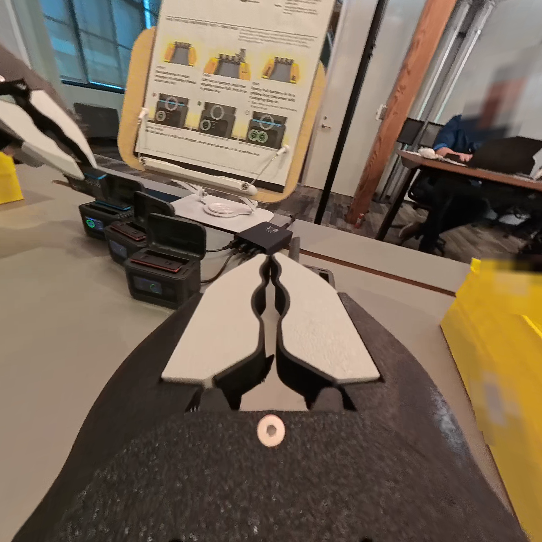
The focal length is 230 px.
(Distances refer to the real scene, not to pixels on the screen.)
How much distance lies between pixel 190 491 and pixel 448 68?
4.772 metres

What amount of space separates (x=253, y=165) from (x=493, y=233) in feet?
14.846

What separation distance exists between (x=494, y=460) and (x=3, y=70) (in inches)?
23.36

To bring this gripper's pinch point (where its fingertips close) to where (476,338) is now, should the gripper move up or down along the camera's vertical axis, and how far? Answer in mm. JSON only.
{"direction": "down", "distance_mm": 82}

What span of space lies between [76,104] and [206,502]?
5.073 m

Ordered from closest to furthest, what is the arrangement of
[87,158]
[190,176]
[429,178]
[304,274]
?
[304,274] < [87,158] < [190,176] < [429,178]

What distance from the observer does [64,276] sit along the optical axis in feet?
0.943

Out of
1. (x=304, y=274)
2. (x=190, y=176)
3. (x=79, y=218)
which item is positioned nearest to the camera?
(x=304, y=274)

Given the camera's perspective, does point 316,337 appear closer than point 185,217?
Yes

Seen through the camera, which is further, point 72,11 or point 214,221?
point 72,11

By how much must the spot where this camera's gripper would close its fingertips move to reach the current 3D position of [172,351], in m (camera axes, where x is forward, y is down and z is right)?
(-0.073, 0.034, -0.031)

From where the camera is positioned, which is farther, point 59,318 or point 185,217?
point 185,217

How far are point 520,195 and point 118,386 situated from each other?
2.077 meters

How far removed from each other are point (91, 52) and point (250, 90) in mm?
5368

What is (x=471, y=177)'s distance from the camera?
4.439 ft

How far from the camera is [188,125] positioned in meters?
0.391

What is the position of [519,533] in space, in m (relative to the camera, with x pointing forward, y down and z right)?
(0.040, 0.046, 0.043)

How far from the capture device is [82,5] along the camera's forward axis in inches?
132.13

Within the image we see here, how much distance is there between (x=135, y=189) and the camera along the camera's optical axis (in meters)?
0.361

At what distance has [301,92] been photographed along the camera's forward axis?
0.356 meters

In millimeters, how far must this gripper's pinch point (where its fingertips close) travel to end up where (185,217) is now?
395

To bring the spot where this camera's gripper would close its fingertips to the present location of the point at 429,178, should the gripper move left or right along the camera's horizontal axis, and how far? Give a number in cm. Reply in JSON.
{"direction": "right", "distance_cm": 101.6}

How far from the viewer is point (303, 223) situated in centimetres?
57.2

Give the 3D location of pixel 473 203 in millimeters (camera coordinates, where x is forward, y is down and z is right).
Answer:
(1790, -535, 1593)

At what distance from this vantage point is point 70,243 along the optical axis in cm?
34.6

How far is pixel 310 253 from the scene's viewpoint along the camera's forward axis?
1.461ft

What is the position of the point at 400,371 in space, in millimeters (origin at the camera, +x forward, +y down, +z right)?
(65, 29, 37)
